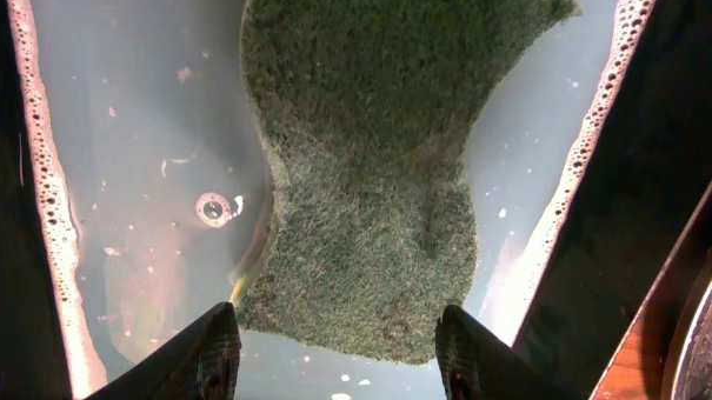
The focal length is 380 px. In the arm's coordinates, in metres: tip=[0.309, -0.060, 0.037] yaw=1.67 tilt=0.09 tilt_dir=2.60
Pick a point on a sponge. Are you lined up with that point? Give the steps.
Sponge: at (371, 165)
Where the gripper would land: (331, 272)
Gap right in the image ≈ 0.010 m
Gap up in the image ≈ 0.034 m
Image right, in the arm's axes = (cos(yaw), sin(yaw)) = (cos(1.67), sin(1.67)) = (-0.099, 0.995)
Image up, in the arm's axes = (-sin(yaw), cos(yaw)) = (-0.995, -0.099)
Move = gap right * image right + gap up * image up = 0.010 * (-0.099, 0.995) + 0.034 * (-0.995, -0.099) = (-0.035, 0.007) m
Target = tip + move = (0.309, -0.060) + (-0.035, 0.007) = (0.274, -0.053) m
Length of the move = sqrt((-0.035)^2 + 0.007^2) = 0.036 m
Lined up (within 0.02 m)? 0.036 >= 0.02, so no
